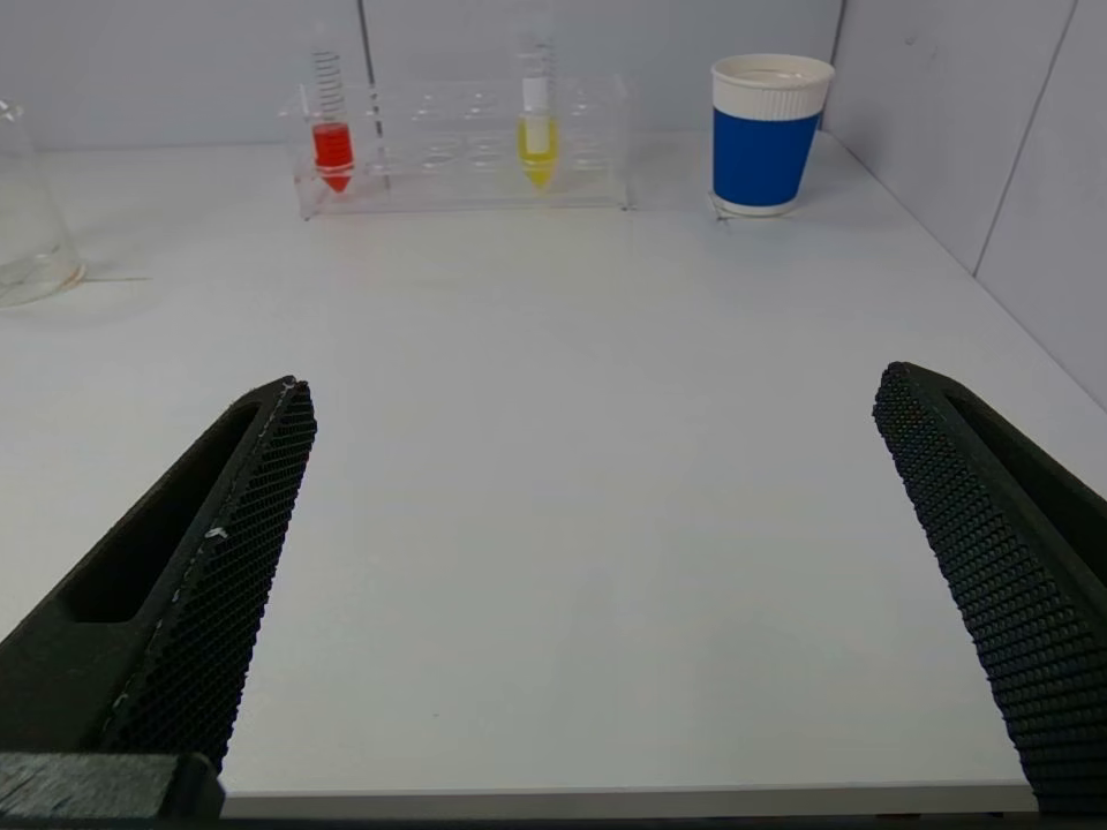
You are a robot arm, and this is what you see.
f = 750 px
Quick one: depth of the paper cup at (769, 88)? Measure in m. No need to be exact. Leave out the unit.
0.46

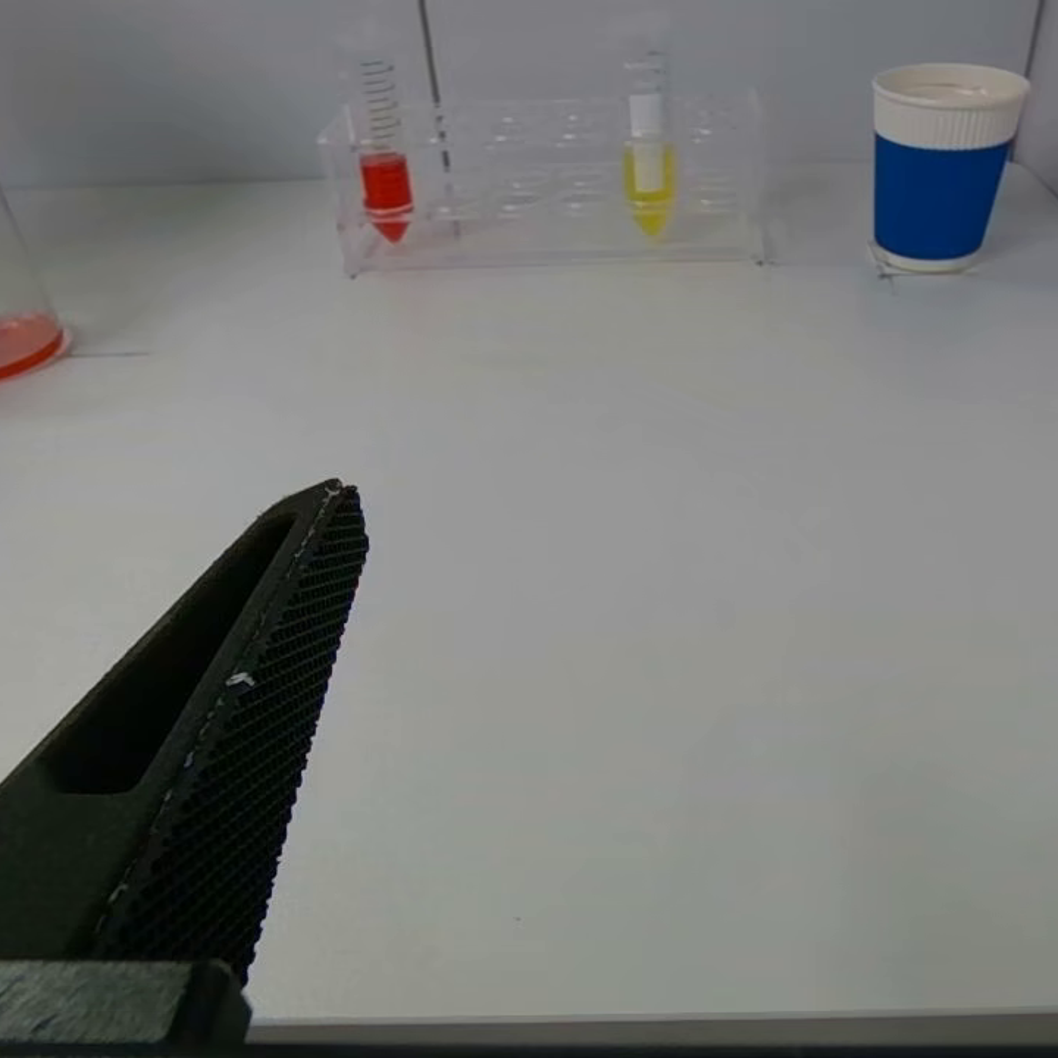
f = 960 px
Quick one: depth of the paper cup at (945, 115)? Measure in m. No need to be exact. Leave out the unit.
0.46

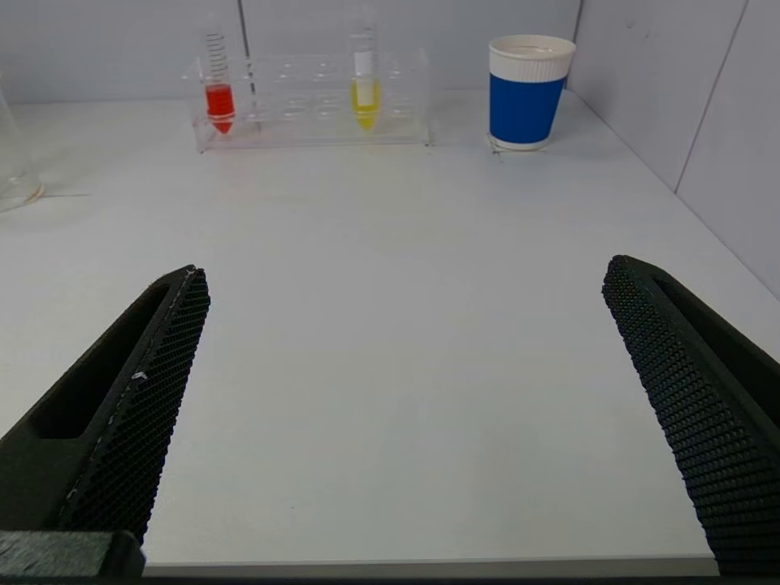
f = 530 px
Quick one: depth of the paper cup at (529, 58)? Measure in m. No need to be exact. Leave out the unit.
0.46

